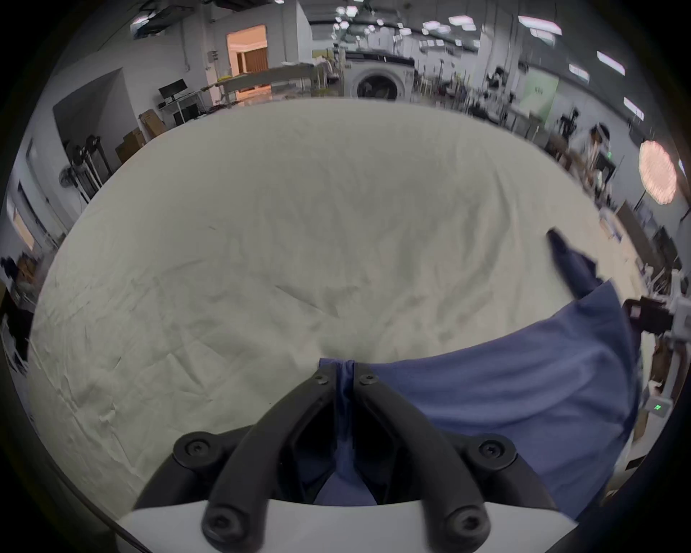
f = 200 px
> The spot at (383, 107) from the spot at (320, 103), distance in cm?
18.6cm.
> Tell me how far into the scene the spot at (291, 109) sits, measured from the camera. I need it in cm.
41.6cm.
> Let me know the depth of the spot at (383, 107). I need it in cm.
45.5cm.
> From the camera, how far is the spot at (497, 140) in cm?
42.0cm.
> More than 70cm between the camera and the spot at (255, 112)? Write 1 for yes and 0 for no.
0
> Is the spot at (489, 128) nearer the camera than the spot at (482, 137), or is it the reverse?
The spot at (482, 137).
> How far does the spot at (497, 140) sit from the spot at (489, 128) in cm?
18.3cm.
